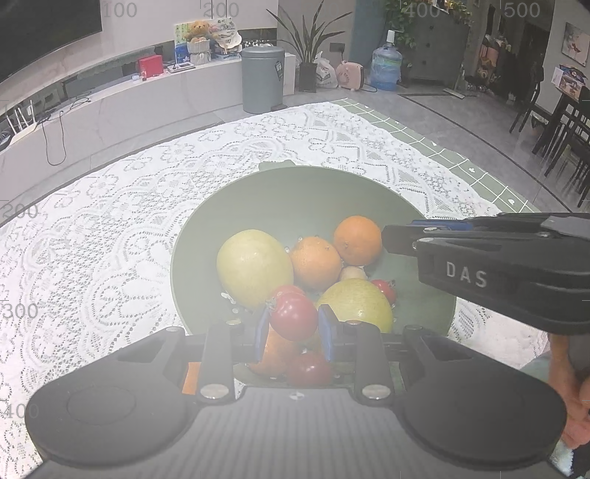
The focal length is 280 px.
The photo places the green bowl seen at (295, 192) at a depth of 248 millimetres.
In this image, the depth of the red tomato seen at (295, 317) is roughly 140 millimetres.
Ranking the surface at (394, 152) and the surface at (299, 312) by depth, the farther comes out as the surface at (394, 152).
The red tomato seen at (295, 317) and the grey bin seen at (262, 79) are 1541 millimetres apart.
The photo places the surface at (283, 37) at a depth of 1570 millimetres.
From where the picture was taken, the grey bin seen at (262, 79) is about 1327 millimetres away.
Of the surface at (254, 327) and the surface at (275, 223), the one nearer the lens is the surface at (254, 327).
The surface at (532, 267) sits 55 millimetres from the camera.
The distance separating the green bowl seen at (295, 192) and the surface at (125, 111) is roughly 1472 millimetres.
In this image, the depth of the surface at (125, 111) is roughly 1154 millimetres.
